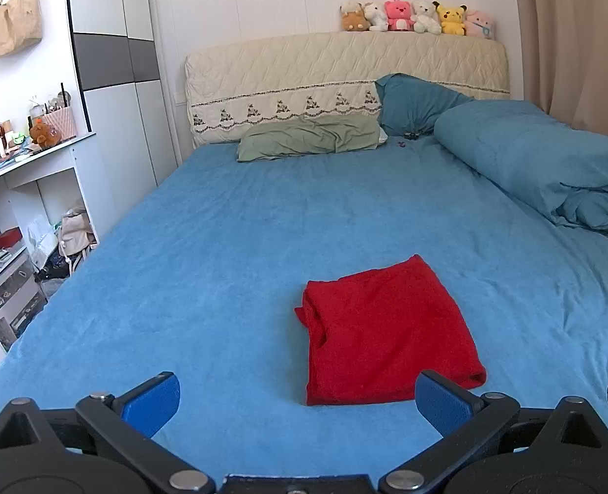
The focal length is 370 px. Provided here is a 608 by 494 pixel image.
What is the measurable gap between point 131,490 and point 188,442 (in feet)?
1.209

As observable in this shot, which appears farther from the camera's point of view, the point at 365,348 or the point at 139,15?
the point at 139,15

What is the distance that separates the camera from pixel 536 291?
55.7cm

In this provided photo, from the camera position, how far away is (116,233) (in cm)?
98.8

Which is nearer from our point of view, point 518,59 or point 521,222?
point 521,222

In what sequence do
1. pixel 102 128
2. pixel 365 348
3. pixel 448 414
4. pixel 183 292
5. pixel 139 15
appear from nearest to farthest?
pixel 448 414, pixel 365 348, pixel 183 292, pixel 102 128, pixel 139 15

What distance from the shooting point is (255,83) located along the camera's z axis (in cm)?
187.4

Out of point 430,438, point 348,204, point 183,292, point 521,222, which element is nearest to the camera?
point 430,438

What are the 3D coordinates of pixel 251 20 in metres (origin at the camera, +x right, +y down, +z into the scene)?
(-0.286, -1.293, 1.784)

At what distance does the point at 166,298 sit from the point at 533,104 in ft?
5.453

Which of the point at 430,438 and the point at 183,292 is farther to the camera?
the point at 183,292

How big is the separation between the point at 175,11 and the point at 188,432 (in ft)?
7.285

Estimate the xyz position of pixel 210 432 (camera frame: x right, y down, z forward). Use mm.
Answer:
(-108, 209, 371)

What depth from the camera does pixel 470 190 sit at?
3.419 feet

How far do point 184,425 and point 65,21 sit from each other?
1.334 m

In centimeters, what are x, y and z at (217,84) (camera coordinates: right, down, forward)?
(-47.1, -92.0, 187.5)

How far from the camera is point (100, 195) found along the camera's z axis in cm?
119.0

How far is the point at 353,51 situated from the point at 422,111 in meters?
0.503

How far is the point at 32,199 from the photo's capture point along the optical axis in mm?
1193

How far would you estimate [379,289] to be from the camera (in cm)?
58.9

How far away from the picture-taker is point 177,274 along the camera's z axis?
0.735 meters

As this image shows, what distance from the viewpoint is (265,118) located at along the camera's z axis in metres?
1.931

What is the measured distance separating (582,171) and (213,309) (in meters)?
0.916
